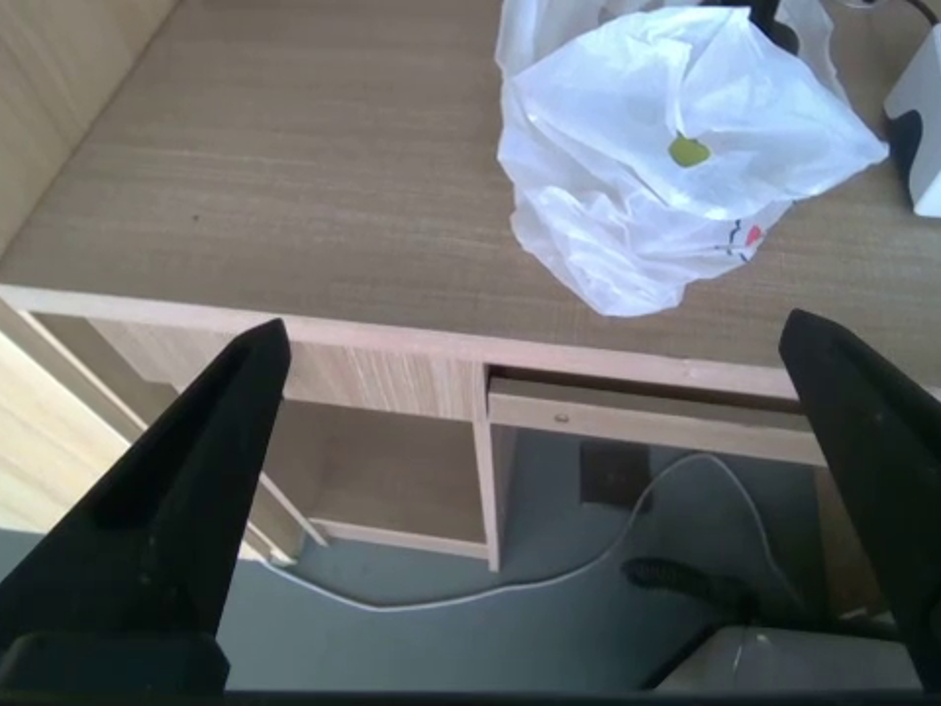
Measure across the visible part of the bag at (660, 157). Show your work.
Real size ≈ 19.2 cm
Endpoints: (498, 157), (885, 157)
Apparent size = 885 − 498 = 387 px
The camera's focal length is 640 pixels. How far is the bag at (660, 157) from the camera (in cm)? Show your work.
Distance = focal length × real size ÷ apparent size = 640 × 19.2 ÷ 387 = 31.8 cm
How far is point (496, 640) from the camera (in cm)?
91.0
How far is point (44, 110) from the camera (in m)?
0.423
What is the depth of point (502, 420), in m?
0.486
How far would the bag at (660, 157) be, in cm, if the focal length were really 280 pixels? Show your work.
Distance = focal length × real size ÷ apparent size = 280 × 19.2 ÷ 387 = 13.9 cm
